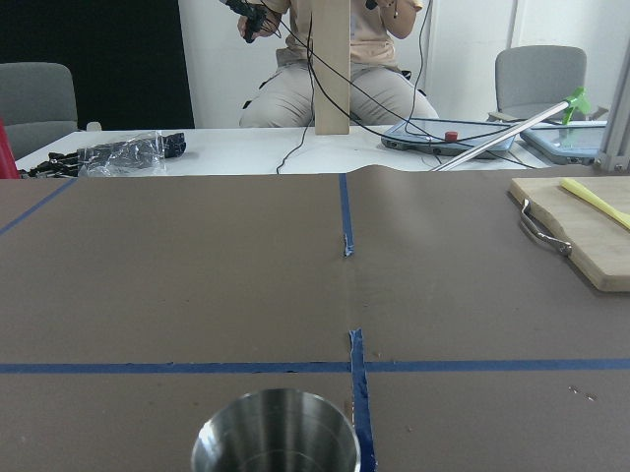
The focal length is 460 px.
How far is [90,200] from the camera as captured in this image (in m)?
0.610

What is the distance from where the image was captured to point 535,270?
16.70 inches

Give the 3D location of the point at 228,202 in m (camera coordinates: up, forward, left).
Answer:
(0.047, 0.590, 0.112)

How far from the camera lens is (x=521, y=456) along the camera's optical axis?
255mm

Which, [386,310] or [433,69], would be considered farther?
[433,69]

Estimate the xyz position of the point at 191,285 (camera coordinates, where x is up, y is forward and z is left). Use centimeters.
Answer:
(-4.3, 42.0, 11.4)

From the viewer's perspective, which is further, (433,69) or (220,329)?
(433,69)

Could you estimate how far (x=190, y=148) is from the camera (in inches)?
46.08

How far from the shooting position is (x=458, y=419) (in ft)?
0.917

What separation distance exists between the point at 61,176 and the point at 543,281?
0.875 m

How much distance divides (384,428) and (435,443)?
30 millimetres

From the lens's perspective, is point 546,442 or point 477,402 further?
point 477,402

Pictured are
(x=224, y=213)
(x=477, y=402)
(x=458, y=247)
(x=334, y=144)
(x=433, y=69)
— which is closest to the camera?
(x=477, y=402)

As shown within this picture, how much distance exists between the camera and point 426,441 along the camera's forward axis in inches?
10.51

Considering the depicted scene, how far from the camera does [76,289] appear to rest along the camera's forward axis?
41.9cm

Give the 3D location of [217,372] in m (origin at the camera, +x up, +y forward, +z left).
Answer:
(-0.094, 0.321, 0.069)

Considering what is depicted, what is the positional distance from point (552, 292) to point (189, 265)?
0.334m

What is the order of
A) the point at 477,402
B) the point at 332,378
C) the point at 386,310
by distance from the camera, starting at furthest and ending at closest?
the point at 386,310
the point at 332,378
the point at 477,402

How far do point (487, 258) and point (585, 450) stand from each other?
0.215m

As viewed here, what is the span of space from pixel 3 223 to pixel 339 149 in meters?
0.749

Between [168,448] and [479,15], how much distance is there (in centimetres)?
262.2

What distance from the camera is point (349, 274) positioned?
427 millimetres

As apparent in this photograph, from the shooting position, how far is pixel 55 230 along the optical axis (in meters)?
0.531
